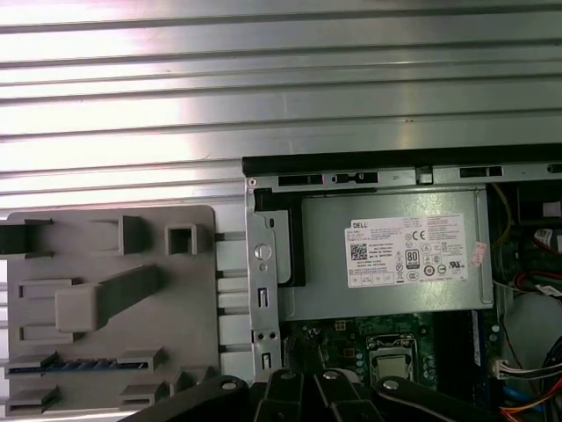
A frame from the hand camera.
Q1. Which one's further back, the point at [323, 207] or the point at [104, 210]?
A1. The point at [104, 210]

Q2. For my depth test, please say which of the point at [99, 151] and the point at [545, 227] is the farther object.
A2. The point at [99, 151]

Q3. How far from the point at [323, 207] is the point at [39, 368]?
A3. Approx. 327 mm

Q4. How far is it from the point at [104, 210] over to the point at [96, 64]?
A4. Approx. 162 mm

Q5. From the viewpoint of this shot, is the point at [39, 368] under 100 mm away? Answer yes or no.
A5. No

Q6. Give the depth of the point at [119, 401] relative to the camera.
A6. Approx. 359 mm

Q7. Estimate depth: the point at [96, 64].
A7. Approx. 378 mm

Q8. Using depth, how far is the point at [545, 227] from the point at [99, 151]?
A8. Approx. 446 mm

